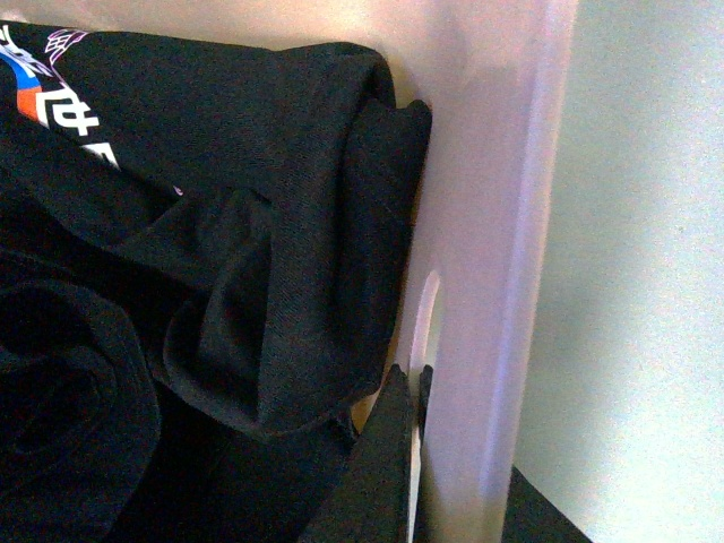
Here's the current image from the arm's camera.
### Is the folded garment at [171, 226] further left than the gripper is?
yes

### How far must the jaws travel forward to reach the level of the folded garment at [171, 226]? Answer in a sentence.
The fingertips would draw level with the folded garment at [171, 226] after a forward move of 4.7 in.

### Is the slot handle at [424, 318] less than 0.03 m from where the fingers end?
yes

